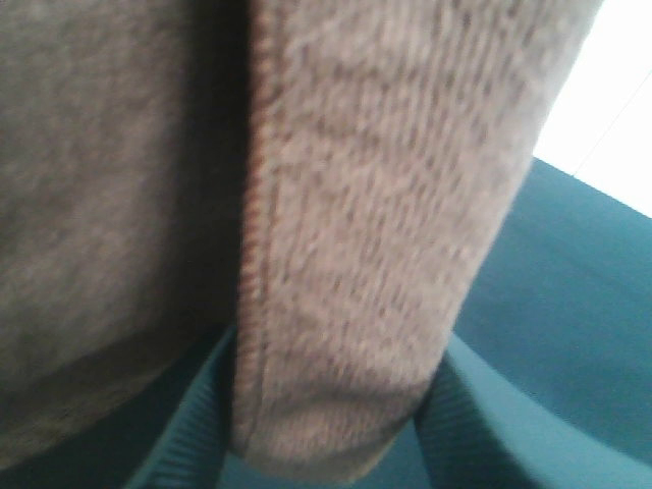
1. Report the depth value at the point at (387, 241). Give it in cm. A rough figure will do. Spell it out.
nine centimetres
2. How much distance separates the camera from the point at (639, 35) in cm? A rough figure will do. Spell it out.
seventy-three centimetres
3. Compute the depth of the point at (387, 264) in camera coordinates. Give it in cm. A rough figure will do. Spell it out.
nine centimetres
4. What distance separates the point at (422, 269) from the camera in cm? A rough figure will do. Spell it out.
nine centimetres
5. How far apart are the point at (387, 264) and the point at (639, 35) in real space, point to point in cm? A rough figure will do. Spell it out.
eighty-one centimetres
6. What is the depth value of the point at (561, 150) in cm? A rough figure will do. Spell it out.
eighty-six centimetres
